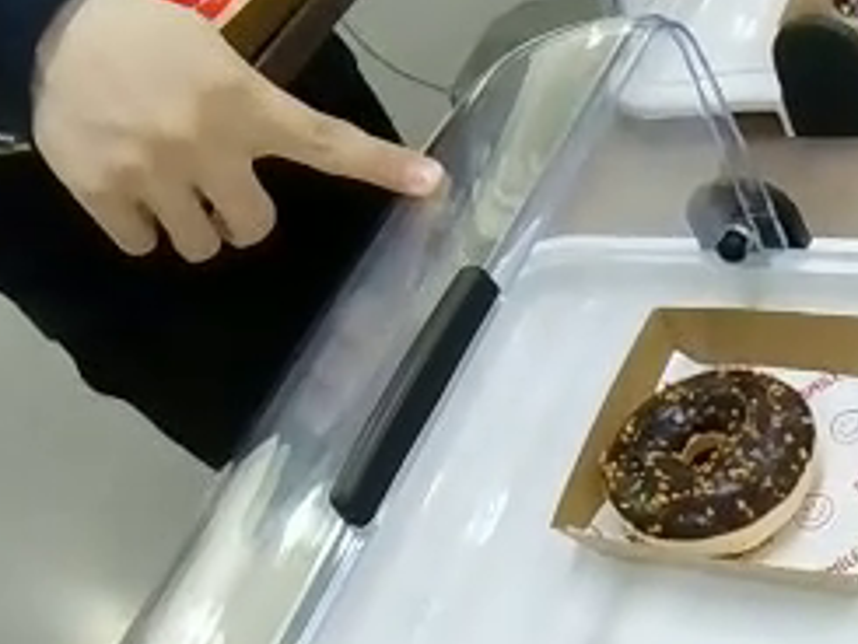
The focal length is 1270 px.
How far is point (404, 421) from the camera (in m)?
0.374
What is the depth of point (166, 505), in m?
2.190
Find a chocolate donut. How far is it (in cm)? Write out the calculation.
Pixel: (705, 470)
Opposite edges: (600, 462), (814, 462)
Apparent size = 814 − 600 = 214 px
True size ≈ 9.5 cm
Distance = focal length × true size ÷ apparent size = 1270 × 9.5 ÷ 214 = 56.4 cm
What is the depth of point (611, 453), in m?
0.560
